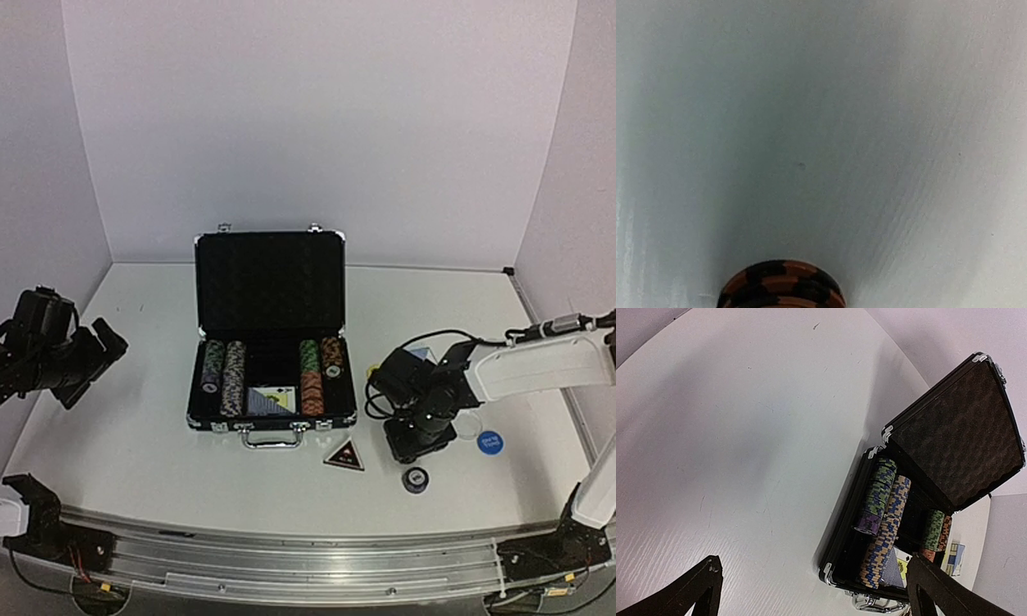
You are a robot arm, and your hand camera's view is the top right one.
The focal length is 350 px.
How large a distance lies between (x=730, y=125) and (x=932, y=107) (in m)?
0.054

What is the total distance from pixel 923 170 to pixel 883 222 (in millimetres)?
18

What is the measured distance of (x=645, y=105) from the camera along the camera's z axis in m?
0.082

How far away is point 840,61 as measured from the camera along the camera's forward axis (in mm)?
87

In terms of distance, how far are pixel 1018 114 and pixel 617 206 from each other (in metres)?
0.121

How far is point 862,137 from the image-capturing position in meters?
0.092

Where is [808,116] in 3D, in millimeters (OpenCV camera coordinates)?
(-3, -9, 89)

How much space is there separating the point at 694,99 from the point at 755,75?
1.7 centimetres

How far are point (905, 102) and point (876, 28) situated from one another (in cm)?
2.1

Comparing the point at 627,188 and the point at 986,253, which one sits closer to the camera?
the point at 627,188

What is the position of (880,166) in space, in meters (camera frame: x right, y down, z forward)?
(0.016, 0.003, 0.095)

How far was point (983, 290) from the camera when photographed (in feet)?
0.366

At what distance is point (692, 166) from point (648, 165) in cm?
1.2

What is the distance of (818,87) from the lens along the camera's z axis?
0.088 metres

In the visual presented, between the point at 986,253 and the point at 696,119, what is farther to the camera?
the point at 986,253

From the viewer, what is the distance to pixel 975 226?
0.104 meters

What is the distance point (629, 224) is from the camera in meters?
0.088

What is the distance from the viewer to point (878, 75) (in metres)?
0.090

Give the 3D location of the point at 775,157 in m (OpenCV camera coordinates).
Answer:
(-0.012, 0.001, 0.090)

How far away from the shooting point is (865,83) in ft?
0.294
